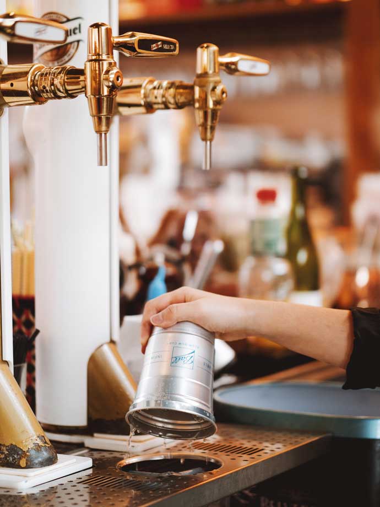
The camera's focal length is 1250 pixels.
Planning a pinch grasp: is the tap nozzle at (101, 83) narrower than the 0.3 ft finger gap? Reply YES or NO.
YES
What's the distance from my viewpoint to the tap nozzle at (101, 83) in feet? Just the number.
4.2
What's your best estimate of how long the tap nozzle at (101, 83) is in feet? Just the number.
0.5
